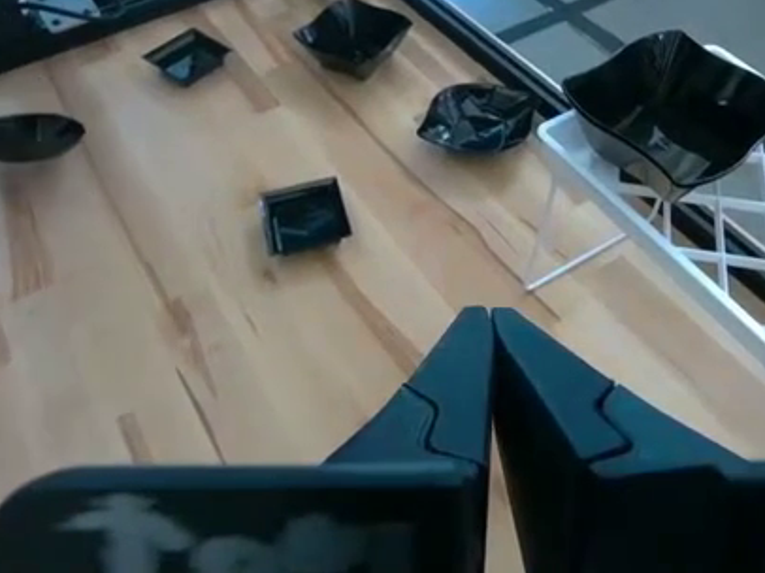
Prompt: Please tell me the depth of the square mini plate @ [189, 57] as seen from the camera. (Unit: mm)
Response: Roughly 590 millimetres from the viewpoint.

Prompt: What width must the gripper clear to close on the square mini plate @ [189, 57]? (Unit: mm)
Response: It's about 60 millimetres across.

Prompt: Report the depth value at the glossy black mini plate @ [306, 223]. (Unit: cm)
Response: 46.8 centimetres from the camera.

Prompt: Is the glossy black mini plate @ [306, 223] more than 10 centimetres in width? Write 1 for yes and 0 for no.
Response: 0

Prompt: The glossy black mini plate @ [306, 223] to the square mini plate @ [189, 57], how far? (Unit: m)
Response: I'd say 0.247 metres.

